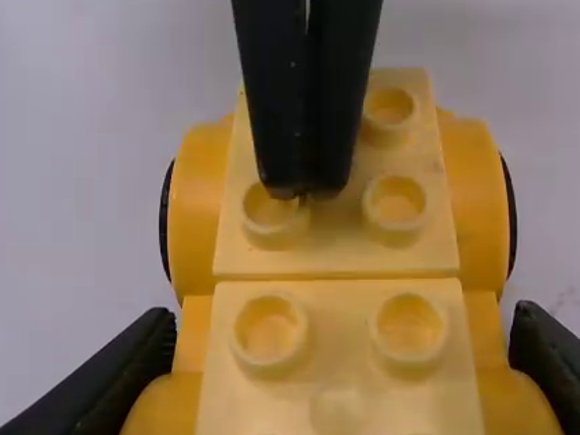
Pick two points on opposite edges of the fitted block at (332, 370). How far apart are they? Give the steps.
Physical size ≈ 3.1 cm
Opposite edges: (204, 370), (473, 370)
Apparent size = 473 − 204 = 269 px
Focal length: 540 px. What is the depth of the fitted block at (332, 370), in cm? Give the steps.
Distance from the camera = focal length × physical size ÷ apparent size = 540 × 3.1 ÷ 269 = 6.2 cm
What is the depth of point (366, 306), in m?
0.067
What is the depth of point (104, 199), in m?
0.124
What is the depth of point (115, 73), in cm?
14.9
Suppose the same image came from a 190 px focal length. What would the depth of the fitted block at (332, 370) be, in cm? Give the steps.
Distance from the camera = focal length × physical size ÷ apparent size = 190 × 3.1 ÷ 269 = 2.2 cm
